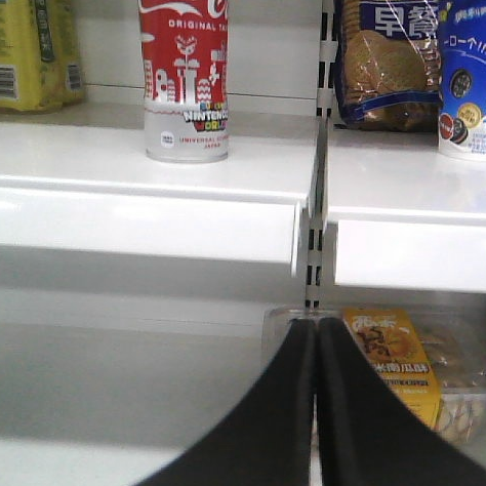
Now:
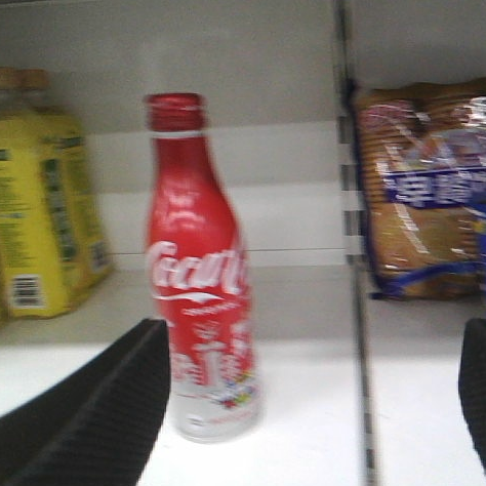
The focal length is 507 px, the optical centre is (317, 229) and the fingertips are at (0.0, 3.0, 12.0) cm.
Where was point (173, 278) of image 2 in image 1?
out of view
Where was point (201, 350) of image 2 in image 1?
[180, 66]
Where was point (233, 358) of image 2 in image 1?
[209, 85]
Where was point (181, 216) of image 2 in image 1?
out of view
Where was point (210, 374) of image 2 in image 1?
[186, 92]
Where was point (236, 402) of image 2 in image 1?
[206, 127]
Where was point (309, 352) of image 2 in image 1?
[273, 142]
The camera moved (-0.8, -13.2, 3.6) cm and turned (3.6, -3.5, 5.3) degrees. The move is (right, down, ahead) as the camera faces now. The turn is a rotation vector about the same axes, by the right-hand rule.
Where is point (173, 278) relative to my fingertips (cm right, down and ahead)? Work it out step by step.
Same point in image 1: out of view, so can't triangulate
Estimated depth ≈ 25.7 cm
Right of the camera = (x - centre x) × depth / focal length = (173 - 317) × 25.7 / 507 = -7.3 cm
Down from the camera = (y - centre y) × depth / focal length = (278 - 229) × 25.7 / 507 = 2.5 cm
Offset = (right, down, depth) - fingertips = (-7.3, 2.5, 25.7) - (0.0, 3.0, 12.0) = (-7.3, -0.5, 13.7) cm
Is that point where the fingertips would close? no
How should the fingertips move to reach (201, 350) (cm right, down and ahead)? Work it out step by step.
Same point in image 1: (180, 66)
Lens distortion: small
With the camera's turn undone = (180, 66) rotated by (-3.6, 3.5, -5.3) degrees = (202, 114)
Disparity in y = 114 - 350 = -236 px
Pixels from centre = 114 - 229 = -115 px
Depth = (focal length × move down - pixels from centre × move ahead) / disparity = (507 × (-13.2) - (-115) × 3.6) / (-236) = (-6692.4 - (-414)) / (-236) = -6278.4 / (-236) = 26.6 cm
Right of the camera = (x - centre x) × depth / focal length = (201 - 317) × 26.6 / 507 = -6.1 cm
Down from the camera = (y - centre y) × depth / focal length = (350 - 229) × 26.6 / 507 = 6.3 cm
Offset = (right, down, depth) - fingertips = (-6.1, 6.3, 26.6) - (0.0, 3.0, 12.0) = (-6.1, 3.3, 14.6) cm
Is that point where the fingertips would close? no
